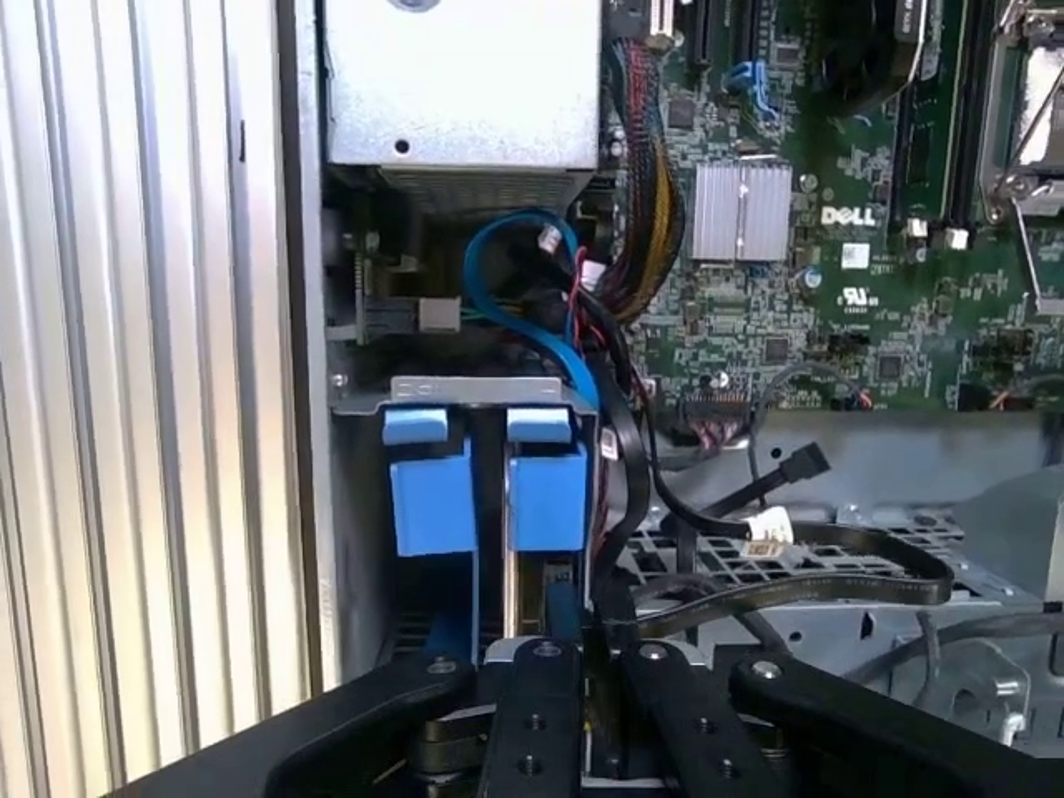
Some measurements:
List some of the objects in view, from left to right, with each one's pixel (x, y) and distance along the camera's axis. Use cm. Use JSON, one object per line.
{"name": "corrugated metal panel", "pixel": [152, 602], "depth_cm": 33.2}
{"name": "silver heatsink", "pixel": [464, 107], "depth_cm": 15.0}
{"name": "black flat cable", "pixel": [617, 413], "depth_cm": 21.4}
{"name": "multicolored wire bundle", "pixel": [655, 205], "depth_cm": 22.4}
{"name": "silver heatsink", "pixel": [740, 208], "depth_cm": 29.4}
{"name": "black cable connector", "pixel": [808, 461], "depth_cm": 29.0}
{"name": "black flat cable", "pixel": [808, 461], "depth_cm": 29.0}
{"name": "black cooling fan", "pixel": [871, 49], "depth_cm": 23.4}
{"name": "green motherboard", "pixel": [921, 323], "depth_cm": 31.5}
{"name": "black flat cable", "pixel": [1023, 624], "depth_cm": 21.7}

